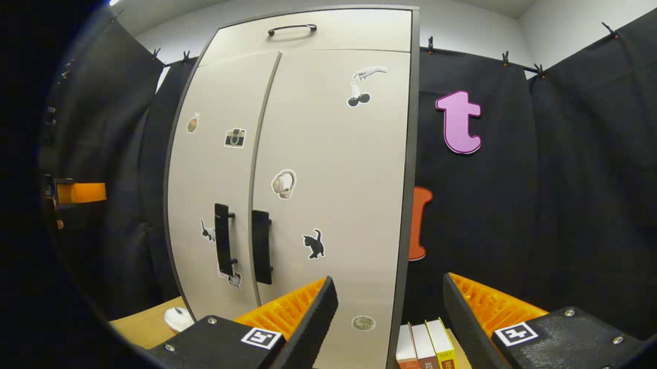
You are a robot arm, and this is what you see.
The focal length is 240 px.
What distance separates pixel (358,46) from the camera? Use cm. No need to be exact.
around 42 centimetres

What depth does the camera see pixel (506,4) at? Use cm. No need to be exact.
around 121 centimetres

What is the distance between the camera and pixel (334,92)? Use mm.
around 410 millimetres

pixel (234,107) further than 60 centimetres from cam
no

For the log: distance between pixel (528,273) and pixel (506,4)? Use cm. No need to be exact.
around 283 centimetres

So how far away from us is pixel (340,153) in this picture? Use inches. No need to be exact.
around 16 inches

